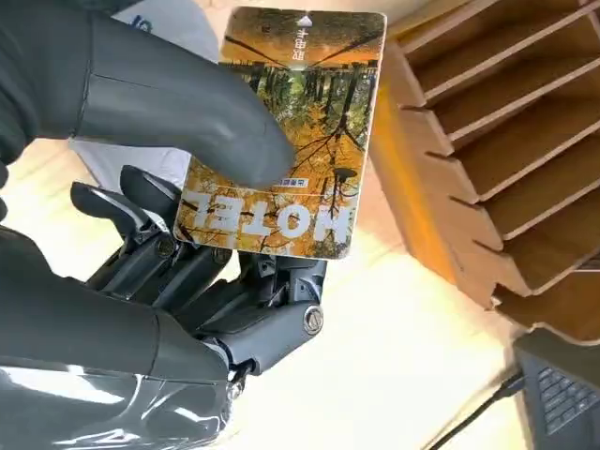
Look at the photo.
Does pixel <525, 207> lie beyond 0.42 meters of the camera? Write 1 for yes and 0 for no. 0
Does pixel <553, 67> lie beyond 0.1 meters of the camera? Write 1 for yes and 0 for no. 1
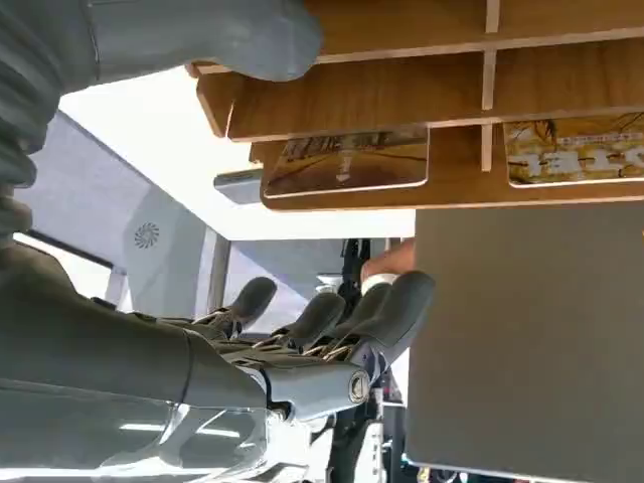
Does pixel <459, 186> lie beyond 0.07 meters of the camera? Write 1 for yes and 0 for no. 1
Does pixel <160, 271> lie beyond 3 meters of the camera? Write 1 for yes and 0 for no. 0
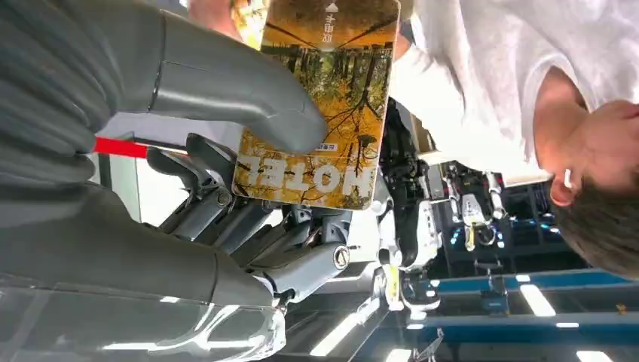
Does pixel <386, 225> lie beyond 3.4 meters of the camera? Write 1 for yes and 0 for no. 0
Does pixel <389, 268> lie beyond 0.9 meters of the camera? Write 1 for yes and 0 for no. 1
